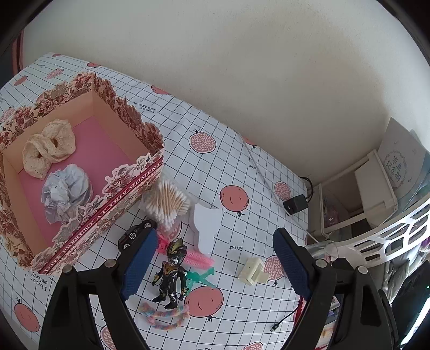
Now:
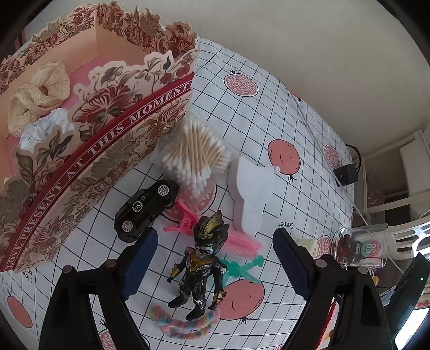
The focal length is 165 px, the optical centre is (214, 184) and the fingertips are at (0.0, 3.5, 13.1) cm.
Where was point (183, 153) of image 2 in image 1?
[158, 202]
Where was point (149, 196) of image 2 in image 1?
[139, 229]
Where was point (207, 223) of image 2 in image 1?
[174, 245]
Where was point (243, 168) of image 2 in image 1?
[197, 211]
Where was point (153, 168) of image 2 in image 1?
[140, 212]
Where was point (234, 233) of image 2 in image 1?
[193, 253]
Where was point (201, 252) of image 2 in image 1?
[171, 262]
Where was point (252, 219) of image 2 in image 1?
[205, 244]
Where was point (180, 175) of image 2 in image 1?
[157, 217]
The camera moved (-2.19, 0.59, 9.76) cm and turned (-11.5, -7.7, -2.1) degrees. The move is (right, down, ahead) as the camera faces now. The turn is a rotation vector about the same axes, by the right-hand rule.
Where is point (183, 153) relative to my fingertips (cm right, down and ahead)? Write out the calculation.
Same point in image 1: (158, 202)
Lens distortion: too large to triangulate
Depth ≈ 15.3 cm
Right of the camera = (x − centre x) × depth ÷ focal length = (183 − 214) × 15.3 ÷ 165 = -2.9 cm
Down from the camera = (y − centre y) × depth ÷ focal length = (153 − 184) × 15.3 ÷ 165 = -2.9 cm
Offset = (right, down, depth) − fingertips = (-2.9, -2.9, 15.3) − (0.0, 3.5, 13.1) = (-2.9, -6.4, 2.2) cm
Would the fingertips close on that exact spot? no
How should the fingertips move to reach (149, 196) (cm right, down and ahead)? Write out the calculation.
Same point in image 1: (139, 229)
Lens distortion: too large to triangulate
Depth ≈ 13.2 cm
Right of the camera ≈ -5.5 cm
Down from the camera ≈ 1.0 cm
Offset = (right, down, depth) − fingertips = (-5.5, 1.0, 13.2) − (0.0, 3.5, 13.1) = (-5.5, -2.5, 0.1) cm
Would the fingertips close on that exact spot? no
